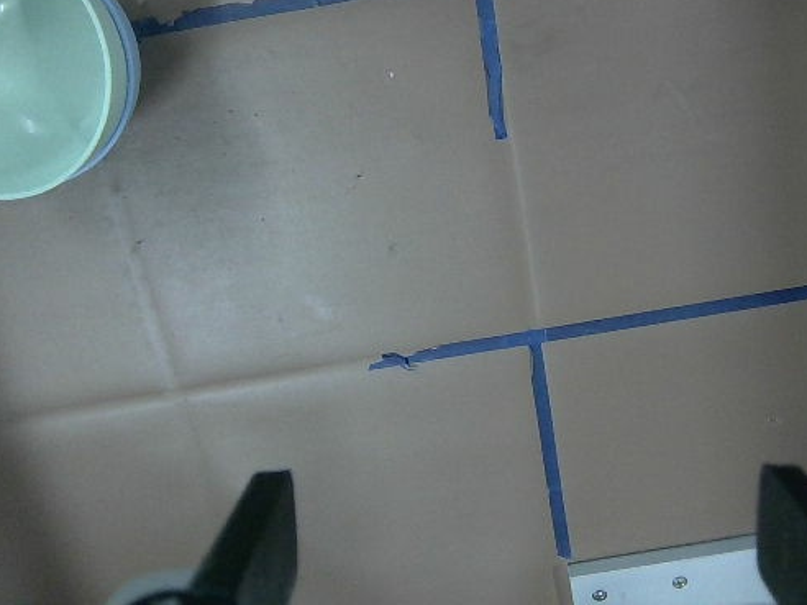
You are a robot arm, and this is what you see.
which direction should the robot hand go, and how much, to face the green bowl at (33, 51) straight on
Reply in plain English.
0.262m left and 0.124m up.
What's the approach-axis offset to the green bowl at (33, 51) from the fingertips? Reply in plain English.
0.288m from the fingertips.
